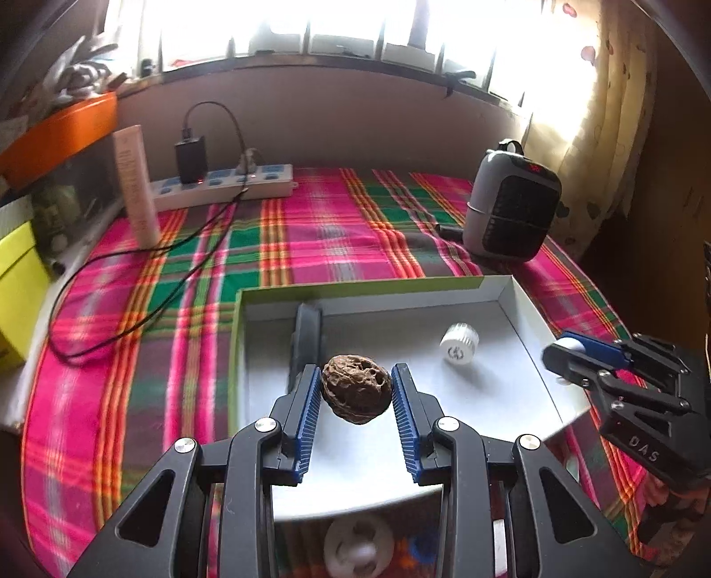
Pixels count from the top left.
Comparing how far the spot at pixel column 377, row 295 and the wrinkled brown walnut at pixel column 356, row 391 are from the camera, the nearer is the wrinkled brown walnut at pixel column 356, row 391.
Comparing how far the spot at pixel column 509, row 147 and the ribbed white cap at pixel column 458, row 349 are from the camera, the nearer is the ribbed white cap at pixel column 458, row 349.
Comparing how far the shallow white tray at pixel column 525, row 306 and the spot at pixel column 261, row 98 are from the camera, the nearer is the shallow white tray at pixel column 525, row 306.
